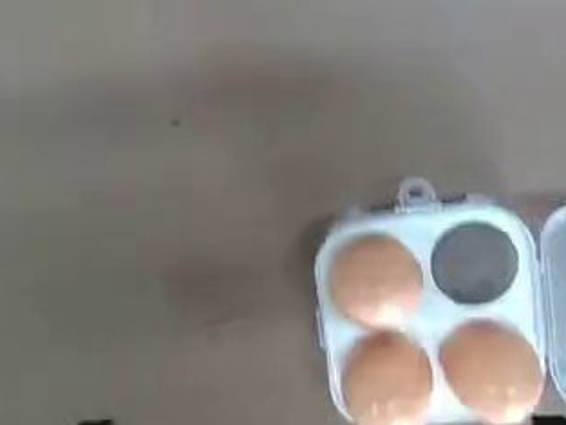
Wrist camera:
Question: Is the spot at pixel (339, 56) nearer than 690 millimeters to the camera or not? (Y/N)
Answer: Y.

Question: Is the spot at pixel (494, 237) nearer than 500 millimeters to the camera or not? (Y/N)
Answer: Y.

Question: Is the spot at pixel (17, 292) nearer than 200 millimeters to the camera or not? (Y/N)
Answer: N.

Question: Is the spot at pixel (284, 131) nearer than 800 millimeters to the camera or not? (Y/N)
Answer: Y.

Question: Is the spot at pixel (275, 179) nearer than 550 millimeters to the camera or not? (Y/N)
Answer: Y.

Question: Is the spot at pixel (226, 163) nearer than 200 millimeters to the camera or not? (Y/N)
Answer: N.

